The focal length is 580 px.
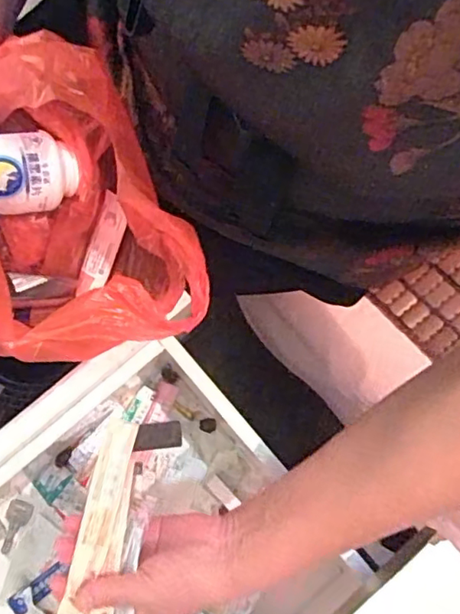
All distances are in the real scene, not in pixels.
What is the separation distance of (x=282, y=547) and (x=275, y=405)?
298 millimetres

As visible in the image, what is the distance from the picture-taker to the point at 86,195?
41.3 cm

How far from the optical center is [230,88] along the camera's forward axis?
0.942 ft

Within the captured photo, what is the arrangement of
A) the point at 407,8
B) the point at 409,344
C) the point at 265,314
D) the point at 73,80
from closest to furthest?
the point at 407,8, the point at 73,80, the point at 409,344, the point at 265,314

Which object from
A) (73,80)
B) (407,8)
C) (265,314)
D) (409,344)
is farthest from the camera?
(265,314)

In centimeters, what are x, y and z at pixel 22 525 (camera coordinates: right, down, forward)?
(-21.8, 22.8, 58.9)

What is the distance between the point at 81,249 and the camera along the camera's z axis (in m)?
0.47

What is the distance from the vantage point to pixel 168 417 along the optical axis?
2.044 feet

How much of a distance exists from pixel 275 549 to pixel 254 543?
1.7 centimetres

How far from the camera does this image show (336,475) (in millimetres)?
399

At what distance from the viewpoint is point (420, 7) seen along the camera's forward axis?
0.660 ft

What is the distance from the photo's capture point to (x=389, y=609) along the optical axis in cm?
43.5

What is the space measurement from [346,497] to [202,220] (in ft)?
0.69

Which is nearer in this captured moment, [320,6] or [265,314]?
[320,6]

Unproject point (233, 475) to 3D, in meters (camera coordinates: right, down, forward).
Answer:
(0.001, 0.176, 0.610)

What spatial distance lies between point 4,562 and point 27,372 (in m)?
0.26

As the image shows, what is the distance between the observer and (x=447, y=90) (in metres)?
0.22

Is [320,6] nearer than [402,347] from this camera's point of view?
Yes

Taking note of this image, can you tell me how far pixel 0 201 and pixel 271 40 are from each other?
0.22m

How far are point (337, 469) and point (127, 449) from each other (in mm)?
161

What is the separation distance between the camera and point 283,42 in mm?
239

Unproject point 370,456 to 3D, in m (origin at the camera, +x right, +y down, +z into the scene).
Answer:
(0.089, 0.097, 0.387)
